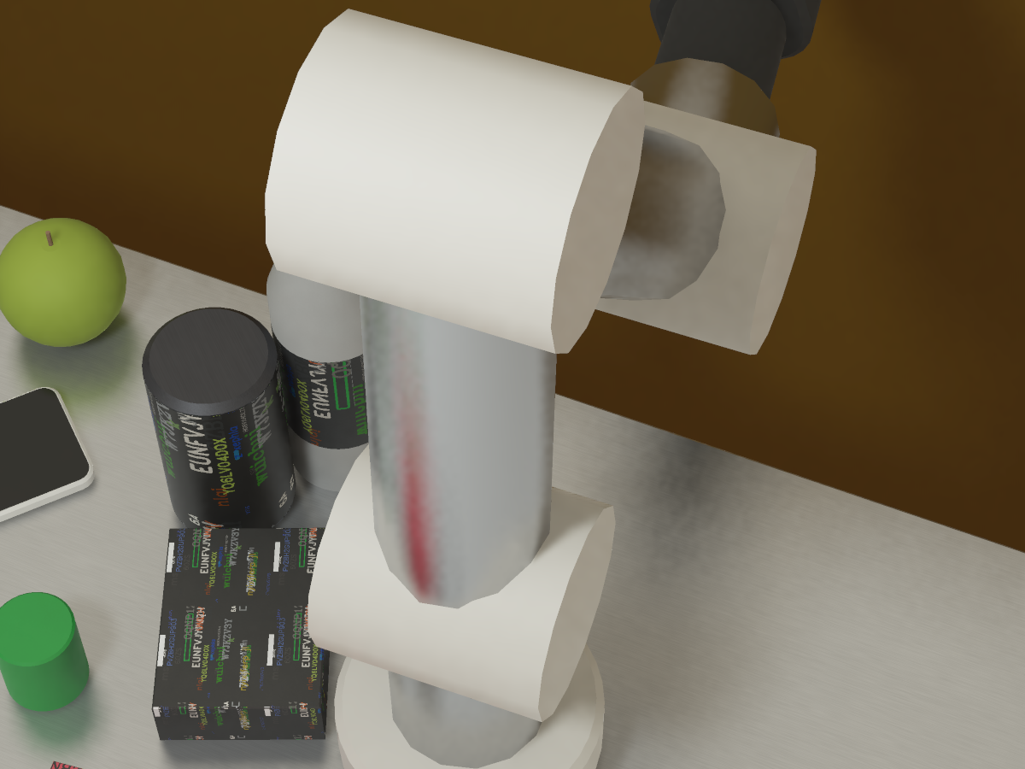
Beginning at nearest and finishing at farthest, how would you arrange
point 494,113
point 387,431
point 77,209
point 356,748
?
point 494,113 → point 387,431 → point 356,748 → point 77,209

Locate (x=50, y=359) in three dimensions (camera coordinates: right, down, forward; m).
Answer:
(-0.254, -0.014, 1.316)

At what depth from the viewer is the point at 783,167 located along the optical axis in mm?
1053

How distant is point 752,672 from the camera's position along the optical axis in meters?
1.199

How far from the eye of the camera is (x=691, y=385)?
5.940ft

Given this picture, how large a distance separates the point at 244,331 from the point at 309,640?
6.10 inches

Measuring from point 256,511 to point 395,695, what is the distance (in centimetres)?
15.6

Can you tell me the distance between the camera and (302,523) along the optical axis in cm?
125.3

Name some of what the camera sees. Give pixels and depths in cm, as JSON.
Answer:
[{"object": "cylinder", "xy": [41, 652], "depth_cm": 115.3}]

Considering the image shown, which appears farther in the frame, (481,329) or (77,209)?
(77,209)

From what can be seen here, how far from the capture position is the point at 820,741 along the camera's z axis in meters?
1.176

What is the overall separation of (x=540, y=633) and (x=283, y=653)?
0.208 m

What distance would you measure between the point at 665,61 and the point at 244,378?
0.254 m

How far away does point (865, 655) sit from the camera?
1.204 metres

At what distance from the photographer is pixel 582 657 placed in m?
1.164

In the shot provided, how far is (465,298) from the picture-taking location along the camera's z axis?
829mm

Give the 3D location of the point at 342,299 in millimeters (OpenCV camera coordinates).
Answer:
(-81, -41, 1143)

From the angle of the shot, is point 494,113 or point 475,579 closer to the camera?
point 494,113
